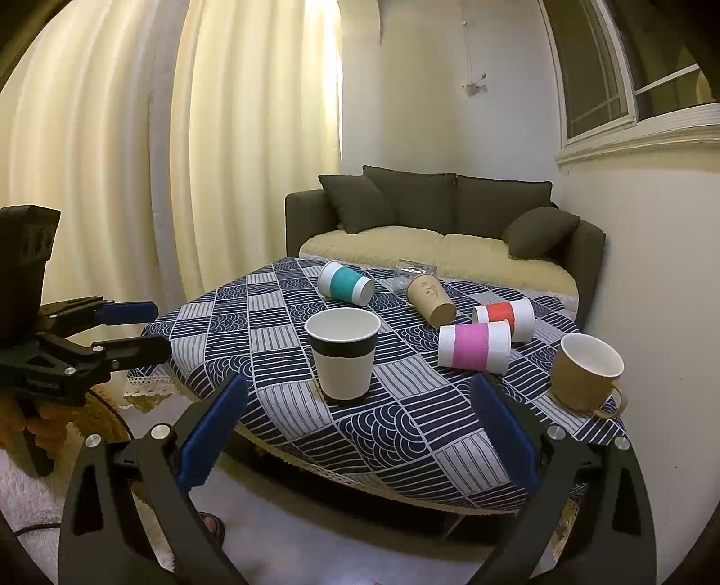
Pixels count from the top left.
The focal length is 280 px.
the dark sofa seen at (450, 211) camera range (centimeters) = 138.0
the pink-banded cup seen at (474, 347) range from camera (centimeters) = 31.2
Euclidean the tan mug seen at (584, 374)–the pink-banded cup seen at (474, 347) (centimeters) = 14.5
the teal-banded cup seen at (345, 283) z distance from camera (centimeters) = 51.1
